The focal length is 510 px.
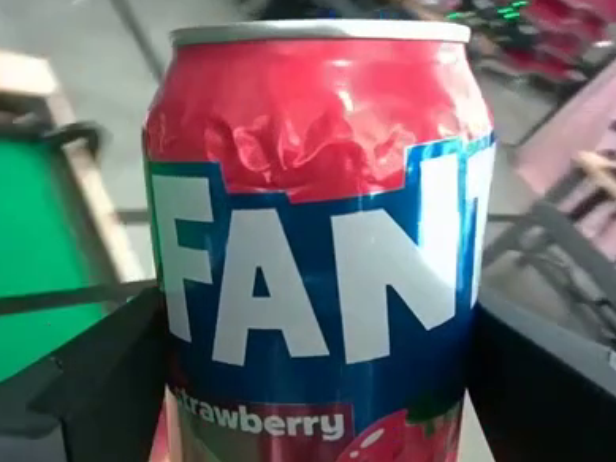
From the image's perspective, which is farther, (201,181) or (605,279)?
(605,279)

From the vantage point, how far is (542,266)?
112.13 inches

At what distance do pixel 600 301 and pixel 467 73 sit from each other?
3022 millimetres

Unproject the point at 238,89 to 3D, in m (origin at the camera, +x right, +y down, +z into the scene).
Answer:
(-0.010, -0.021, 0.076)

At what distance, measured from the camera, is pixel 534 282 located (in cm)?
304.9

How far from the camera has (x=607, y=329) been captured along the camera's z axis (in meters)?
2.594

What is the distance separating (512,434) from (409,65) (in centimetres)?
6.1

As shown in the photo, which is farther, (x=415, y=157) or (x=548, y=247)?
(x=548, y=247)

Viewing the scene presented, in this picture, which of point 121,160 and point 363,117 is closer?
point 363,117

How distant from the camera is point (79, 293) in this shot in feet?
1.622

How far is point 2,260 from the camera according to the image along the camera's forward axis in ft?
1.551

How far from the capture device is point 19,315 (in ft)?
1.456

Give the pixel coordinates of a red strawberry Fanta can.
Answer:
(319, 247)

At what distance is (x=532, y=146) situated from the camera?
4.418 meters

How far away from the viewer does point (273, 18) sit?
3.467 metres

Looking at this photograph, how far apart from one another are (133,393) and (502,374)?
0.060 m

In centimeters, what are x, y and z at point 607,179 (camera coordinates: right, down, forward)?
(134.2, -23.3, 239.5)

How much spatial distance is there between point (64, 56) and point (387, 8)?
1.942m
